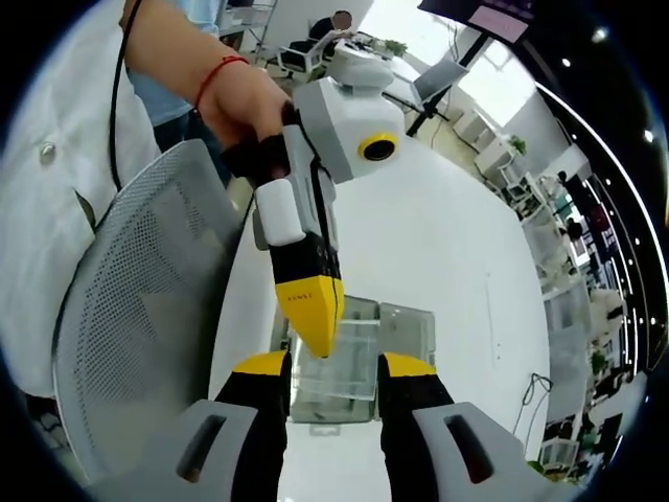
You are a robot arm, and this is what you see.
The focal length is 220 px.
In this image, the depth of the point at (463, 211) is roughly 589 mm.
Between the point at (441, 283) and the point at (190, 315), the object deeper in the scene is the point at (441, 283).
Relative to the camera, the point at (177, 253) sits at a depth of 208 mm.
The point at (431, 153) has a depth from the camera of 690 mm.
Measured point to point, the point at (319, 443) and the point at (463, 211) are 678 mm apart.
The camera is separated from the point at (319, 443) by 211 mm.
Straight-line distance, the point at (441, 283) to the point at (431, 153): 528 mm.
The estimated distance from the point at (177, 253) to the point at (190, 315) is 87 mm.
